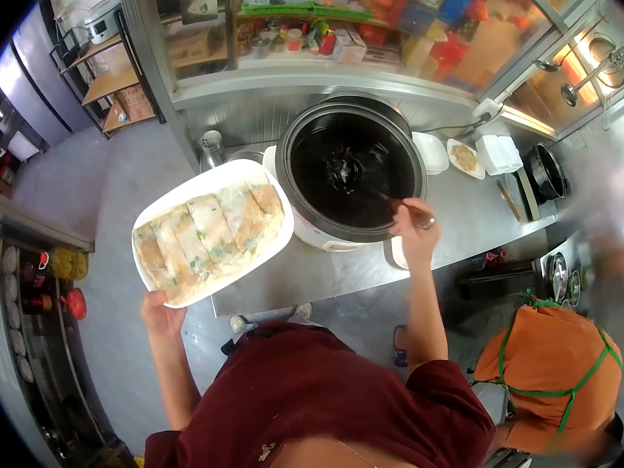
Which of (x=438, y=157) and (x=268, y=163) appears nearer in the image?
(x=268, y=163)

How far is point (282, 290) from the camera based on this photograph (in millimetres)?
629

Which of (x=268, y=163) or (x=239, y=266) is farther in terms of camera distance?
(x=268, y=163)

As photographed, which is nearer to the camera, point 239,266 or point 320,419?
point 320,419

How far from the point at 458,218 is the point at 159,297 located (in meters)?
0.958

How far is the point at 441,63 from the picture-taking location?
1336mm

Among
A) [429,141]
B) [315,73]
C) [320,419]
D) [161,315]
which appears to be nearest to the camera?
[320,419]

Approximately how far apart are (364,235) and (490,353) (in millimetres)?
657

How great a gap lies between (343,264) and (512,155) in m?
1.018

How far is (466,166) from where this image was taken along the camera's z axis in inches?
33.32

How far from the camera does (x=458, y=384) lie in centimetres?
22.2

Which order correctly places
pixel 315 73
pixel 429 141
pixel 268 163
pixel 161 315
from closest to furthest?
pixel 161 315 → pixel 268 163 → pixel 315 73 → pixel 429 141

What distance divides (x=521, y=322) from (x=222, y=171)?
2.882 feet

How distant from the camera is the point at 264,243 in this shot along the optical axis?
0.312 meters

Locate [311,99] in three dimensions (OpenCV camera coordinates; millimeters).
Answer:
(-7, -375, 595)

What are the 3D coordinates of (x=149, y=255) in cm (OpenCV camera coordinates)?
(-22.1, 3.0, 27.0)

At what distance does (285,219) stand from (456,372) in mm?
336

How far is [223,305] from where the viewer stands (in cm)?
58.1

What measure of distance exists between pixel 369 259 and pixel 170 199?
56.2 cm

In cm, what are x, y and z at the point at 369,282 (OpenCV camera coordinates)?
(16.5, 14.2, 67.5)

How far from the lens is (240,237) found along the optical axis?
1.010 feet

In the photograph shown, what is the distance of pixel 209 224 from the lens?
29.7 cm

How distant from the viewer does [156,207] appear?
29.3 centimetres
